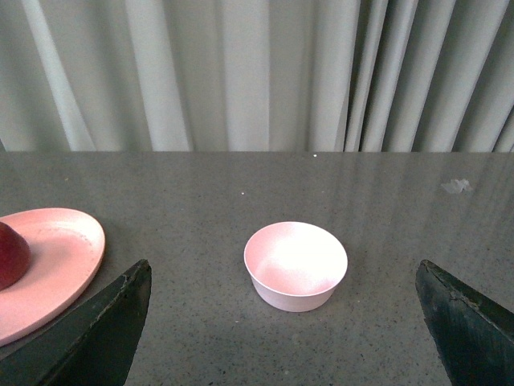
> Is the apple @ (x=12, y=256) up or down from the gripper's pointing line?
down
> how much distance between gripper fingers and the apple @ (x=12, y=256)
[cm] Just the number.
41.7
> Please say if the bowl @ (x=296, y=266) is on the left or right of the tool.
right
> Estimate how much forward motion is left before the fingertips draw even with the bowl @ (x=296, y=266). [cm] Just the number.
24.5
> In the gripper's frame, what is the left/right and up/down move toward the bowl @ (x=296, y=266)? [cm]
right: 4.3 / down: 22.2
